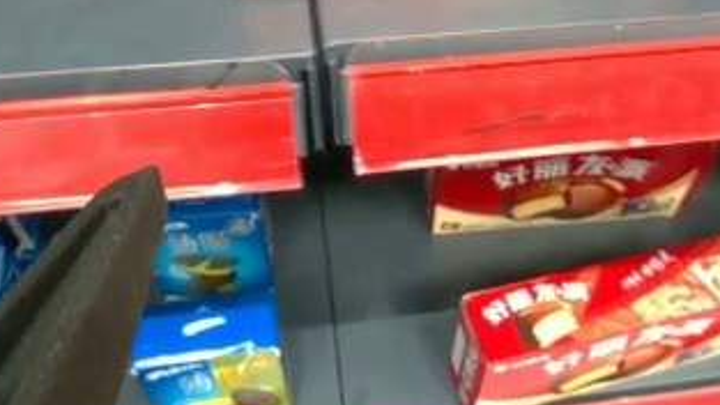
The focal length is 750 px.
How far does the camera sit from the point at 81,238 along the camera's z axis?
0.106 meters

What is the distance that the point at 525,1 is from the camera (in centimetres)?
29.7

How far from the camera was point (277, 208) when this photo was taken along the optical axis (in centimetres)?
72.5

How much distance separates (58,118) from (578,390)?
47.0 cm

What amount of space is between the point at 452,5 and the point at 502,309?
0.310 m

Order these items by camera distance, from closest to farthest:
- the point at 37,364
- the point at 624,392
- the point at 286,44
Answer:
the point at 37,364 < the point at 286,44 < the point at 624,392

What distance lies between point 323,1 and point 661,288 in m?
0.381

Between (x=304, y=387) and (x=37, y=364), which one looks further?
(x=304, y=387)

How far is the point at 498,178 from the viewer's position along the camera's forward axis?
0.641 meters

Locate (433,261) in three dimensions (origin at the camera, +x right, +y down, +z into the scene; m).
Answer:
(0.068, 0.054, 0.693)

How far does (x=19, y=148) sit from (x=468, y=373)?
0.398 metres

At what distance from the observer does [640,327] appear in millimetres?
542

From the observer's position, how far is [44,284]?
9.7cm

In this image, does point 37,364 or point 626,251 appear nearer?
point 37,364

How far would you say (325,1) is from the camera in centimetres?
29.9

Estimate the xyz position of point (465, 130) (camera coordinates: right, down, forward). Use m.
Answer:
(0.042, -0.029, 0.297)

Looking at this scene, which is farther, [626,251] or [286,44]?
[626,251]

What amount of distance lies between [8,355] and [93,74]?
0.684 feet

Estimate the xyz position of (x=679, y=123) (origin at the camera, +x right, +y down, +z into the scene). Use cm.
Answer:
(13.1, -3.3, 29.9)

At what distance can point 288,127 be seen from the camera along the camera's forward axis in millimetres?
293

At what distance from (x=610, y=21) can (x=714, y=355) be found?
0.439m

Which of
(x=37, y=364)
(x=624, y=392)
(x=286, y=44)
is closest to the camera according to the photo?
(x=37, y=364)

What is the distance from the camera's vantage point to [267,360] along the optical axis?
20.87 inches
